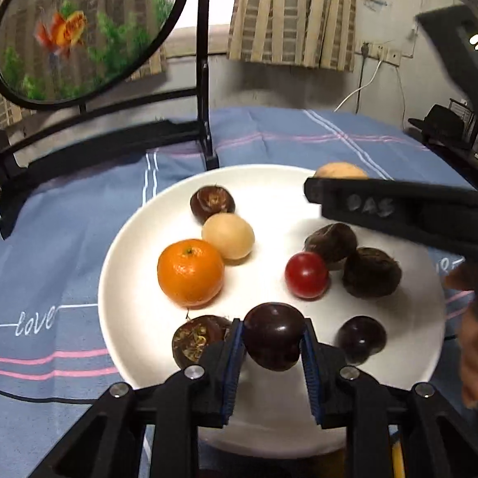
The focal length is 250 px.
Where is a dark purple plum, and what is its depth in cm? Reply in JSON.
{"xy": [273, 340], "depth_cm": 10.3}
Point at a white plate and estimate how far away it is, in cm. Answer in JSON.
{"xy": [140, 247], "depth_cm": 18.4}
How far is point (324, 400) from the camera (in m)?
0.068
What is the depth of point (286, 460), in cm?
10.8
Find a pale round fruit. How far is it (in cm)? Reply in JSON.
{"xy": [229, 235], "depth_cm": 18.0}
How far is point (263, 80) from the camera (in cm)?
80.3
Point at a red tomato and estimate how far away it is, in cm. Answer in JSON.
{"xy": [307, 274], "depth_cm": 16.7}
